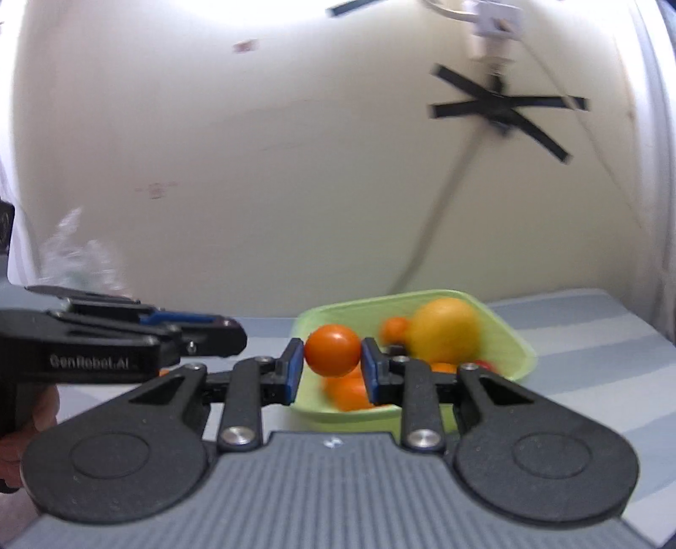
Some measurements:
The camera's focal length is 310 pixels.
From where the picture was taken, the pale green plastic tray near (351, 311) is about 325 mm away.
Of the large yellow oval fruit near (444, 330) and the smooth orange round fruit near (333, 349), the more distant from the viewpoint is the large yellow oval fruit.
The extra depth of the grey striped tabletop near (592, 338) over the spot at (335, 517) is 212 mm.
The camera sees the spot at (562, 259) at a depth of 354 mm.
